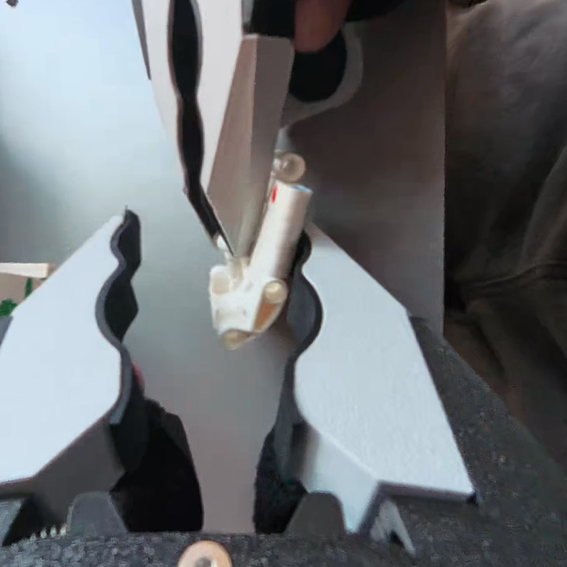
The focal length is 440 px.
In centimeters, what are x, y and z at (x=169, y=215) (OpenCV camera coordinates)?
(-5.3, -3.2, 18.9)

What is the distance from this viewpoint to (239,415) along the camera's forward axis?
0.532ft

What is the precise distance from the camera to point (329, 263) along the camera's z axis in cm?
11.3

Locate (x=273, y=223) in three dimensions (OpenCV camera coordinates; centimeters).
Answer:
(-0.4, -1.7, 11.8)

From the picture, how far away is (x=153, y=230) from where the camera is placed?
19.0 centimetres

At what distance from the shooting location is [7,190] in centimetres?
22.6

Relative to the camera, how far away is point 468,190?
32.0 centimetres

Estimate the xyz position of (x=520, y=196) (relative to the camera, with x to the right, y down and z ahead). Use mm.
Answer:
(144, -56, 302)

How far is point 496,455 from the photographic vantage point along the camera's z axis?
0.074 metres

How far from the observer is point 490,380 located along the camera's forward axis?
289mm

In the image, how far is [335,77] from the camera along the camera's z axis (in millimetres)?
138

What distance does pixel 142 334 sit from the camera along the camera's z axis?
0.181 metres
